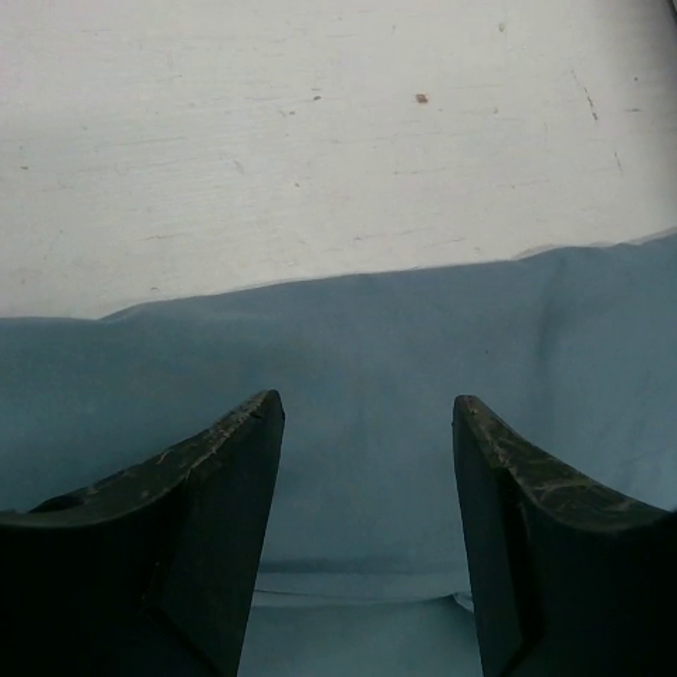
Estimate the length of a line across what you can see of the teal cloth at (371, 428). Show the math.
Physical span ≈ 14.4 cm
Opposite edges: (352, 276), (393, 600)
Span in pixels = √((393 - 352)² + (600 - 276)²) = 327 px
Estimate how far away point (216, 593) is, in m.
0.095
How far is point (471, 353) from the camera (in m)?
0.268
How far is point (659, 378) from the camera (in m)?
0.307
